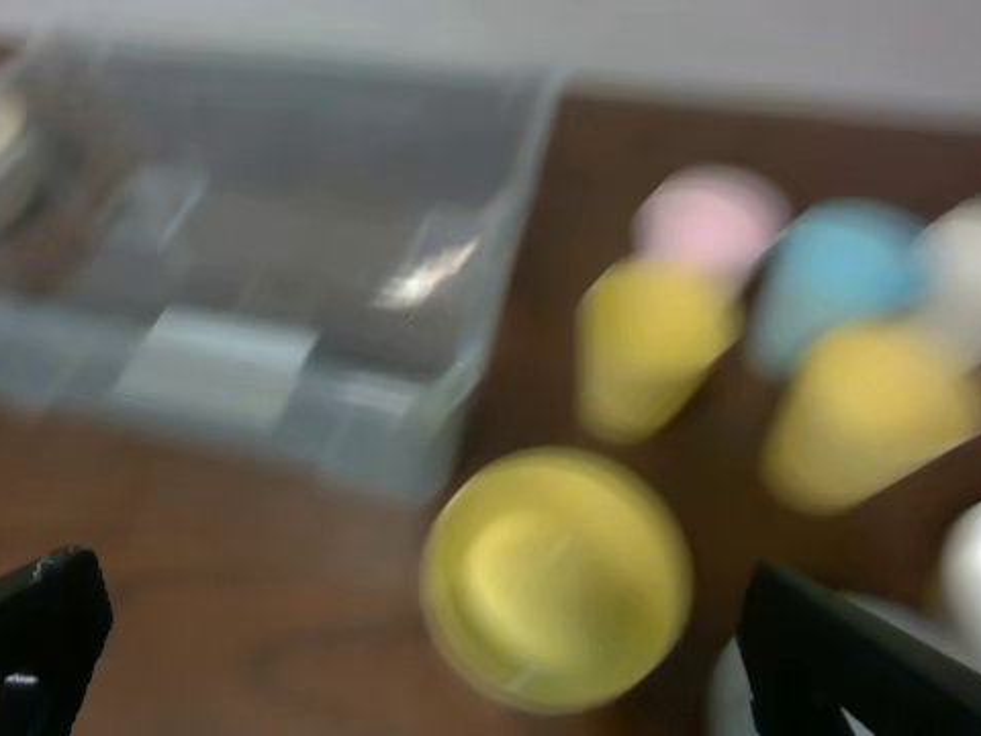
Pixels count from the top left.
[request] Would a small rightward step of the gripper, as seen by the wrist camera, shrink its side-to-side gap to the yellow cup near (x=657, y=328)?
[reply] yes
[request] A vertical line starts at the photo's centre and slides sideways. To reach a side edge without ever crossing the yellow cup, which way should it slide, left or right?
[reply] left
